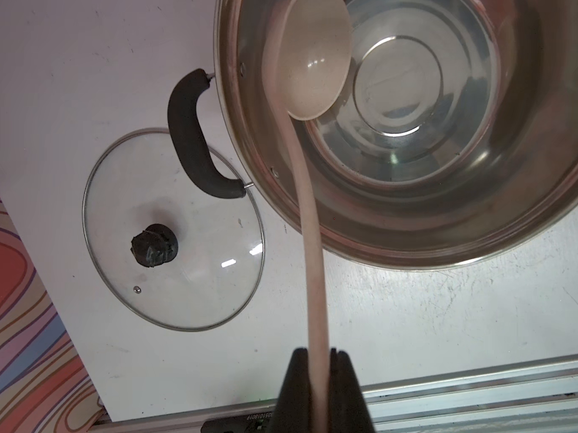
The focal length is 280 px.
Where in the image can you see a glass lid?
(187, 292)

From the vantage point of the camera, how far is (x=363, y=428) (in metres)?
0.063

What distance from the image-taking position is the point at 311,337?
9.3 cm

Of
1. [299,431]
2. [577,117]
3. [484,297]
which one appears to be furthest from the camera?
[484,297]

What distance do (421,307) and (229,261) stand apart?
0.785 ft

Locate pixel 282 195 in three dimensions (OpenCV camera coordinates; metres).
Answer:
(-0.003, -0.015, 0.215)

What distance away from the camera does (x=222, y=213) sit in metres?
0.358

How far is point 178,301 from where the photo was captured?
40.9 cm

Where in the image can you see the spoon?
[307, 204]

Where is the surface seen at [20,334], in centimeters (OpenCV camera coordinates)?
(-38.4, 16.0, 46.9)

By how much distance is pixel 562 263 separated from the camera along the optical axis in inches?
10.50

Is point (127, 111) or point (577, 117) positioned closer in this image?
point (577, 117)

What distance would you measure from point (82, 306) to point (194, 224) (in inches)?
9.05

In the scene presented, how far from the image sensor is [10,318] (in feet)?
1.514

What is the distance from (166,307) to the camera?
41.7 centimetres

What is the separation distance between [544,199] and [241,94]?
22.6 centimetres

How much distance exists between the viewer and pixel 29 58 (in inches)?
14.84

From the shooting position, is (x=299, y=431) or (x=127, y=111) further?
(x=127, y=111)

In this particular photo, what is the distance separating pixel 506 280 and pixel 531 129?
15.8 cm
